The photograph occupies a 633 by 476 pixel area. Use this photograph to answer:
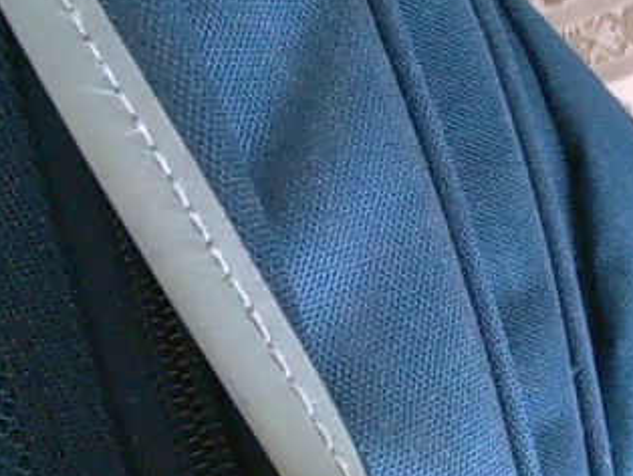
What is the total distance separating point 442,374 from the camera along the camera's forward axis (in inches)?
4.11

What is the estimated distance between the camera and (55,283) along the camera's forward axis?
0.10m

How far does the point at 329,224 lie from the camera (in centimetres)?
10.2

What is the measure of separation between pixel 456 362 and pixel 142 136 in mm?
55

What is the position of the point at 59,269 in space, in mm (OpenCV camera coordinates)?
(-31, 4, 95)

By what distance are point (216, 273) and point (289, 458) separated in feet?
0.06

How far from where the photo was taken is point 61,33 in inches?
2.94

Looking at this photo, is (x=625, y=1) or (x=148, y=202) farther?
(x=625, y=1)

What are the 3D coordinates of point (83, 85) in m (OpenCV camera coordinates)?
(-0.022, -0.014, 0.074)

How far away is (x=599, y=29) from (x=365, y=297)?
1.787 ft

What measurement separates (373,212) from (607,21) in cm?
53.6

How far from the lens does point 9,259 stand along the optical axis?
0.311 feet

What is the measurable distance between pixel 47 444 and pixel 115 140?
1.58 inches

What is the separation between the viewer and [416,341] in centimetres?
10.4

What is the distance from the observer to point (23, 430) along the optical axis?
0.09 metres

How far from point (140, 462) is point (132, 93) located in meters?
0.04

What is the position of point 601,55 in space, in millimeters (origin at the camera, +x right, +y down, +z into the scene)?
(216, -138, 586)

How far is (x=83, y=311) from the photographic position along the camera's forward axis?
0.312ft

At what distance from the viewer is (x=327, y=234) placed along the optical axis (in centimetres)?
10.1
